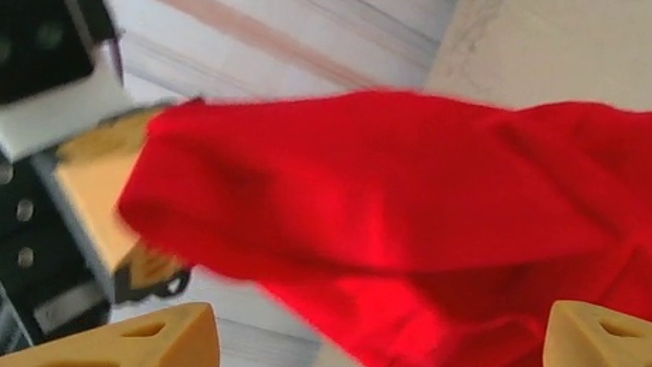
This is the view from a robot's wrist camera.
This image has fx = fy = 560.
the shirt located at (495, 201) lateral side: right
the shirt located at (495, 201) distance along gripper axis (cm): 5.4
